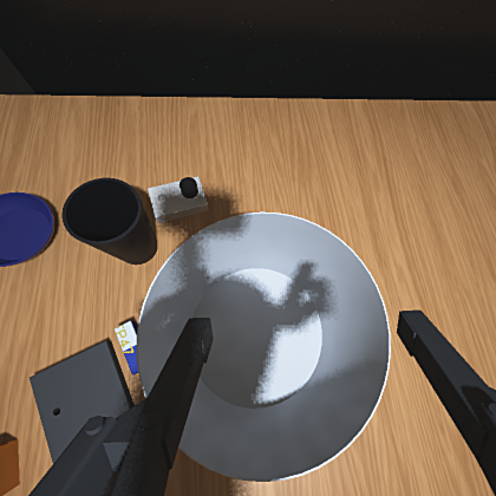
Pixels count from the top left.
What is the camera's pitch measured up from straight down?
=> About 18 deg.
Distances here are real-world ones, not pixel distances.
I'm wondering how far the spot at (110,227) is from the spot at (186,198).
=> About 0.092 m.
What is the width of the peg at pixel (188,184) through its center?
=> About 0.021 m.
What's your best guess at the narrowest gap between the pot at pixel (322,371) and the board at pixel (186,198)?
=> About 0.085 m.
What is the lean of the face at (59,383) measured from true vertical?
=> About 90 deg.
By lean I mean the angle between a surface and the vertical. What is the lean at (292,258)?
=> About 12 deg.
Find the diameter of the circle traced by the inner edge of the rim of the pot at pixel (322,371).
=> About 0.192 m.
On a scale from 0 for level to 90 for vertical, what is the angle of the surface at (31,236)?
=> About 0 deg.
